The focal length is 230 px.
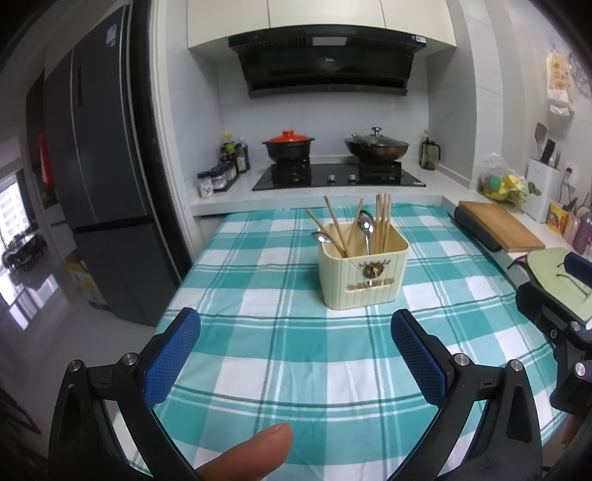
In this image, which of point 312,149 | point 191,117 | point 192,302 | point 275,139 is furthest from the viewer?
point 312,149

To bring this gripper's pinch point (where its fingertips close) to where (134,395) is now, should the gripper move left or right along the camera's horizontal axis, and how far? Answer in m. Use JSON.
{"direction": "left", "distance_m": 0.050}

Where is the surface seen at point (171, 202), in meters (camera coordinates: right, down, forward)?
(-0.456, -0.159, 0.759)

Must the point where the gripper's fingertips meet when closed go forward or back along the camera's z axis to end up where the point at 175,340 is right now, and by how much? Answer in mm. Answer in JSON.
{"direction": "back", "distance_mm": 49}

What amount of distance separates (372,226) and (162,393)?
0.455 metres

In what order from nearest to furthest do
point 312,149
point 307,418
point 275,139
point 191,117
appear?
point 307,418
point 191,117
point 275,139
point 312,149

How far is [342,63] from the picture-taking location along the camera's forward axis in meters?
0.826

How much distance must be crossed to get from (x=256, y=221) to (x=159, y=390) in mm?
728

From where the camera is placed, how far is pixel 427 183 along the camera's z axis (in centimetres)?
86.6

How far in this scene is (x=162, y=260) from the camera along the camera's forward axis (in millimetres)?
910

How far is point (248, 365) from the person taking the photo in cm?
32.8

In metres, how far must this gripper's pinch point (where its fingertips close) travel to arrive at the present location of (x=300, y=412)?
0.233

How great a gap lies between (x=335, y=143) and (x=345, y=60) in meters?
0.494

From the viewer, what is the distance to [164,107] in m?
0.589

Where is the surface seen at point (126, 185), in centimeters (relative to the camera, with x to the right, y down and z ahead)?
(-69.3, -24.6, 73.9)

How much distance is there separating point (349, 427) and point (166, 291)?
107.4 cm

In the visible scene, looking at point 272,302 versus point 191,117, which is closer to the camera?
point 272,302

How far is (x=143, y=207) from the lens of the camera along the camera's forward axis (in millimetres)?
787

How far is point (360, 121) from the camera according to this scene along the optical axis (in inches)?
44.01

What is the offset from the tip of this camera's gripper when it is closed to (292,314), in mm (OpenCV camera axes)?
(-4, 96, 289)

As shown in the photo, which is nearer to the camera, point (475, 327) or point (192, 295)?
point (475, 327)

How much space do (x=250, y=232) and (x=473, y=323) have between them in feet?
2.131

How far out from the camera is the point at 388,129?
3.676ft

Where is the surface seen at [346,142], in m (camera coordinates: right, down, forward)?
(0.236, -0.465, 0.941)

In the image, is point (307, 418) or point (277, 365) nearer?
point (307, 418)

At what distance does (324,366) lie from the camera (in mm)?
319

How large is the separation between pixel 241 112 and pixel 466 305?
1.336m
